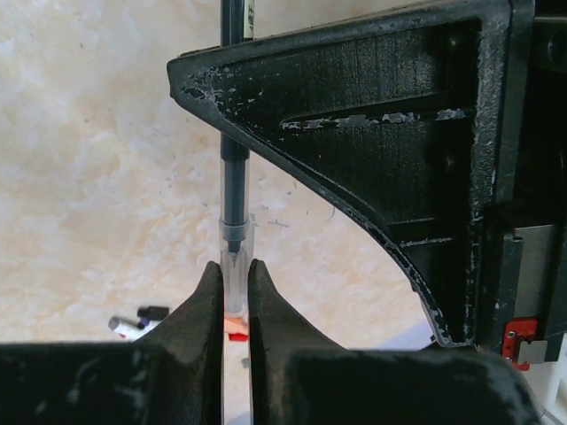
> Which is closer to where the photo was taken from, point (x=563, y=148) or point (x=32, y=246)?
Point (x=563, y=148).
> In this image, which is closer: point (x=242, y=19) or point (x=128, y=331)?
Point (x=242, y=19).
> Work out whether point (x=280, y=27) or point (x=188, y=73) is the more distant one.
Point (x=280, y=27).
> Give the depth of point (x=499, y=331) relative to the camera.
4.3 inches.
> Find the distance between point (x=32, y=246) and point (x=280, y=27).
10.5 inches.
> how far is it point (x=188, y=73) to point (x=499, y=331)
4.4 inches.
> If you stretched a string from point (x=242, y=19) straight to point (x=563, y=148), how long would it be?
3.3 inches.
